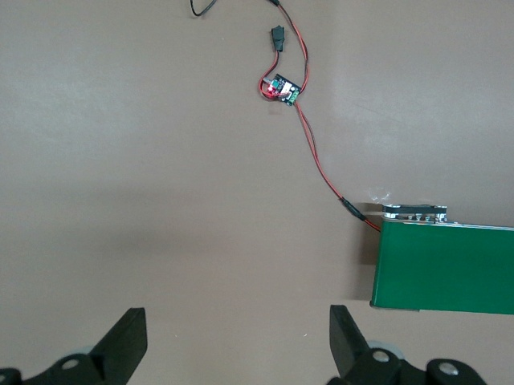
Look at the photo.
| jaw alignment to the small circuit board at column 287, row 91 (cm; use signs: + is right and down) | (+6, -21) |
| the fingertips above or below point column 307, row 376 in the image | above |
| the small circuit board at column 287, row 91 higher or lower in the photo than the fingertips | higher |
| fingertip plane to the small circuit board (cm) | 38 |
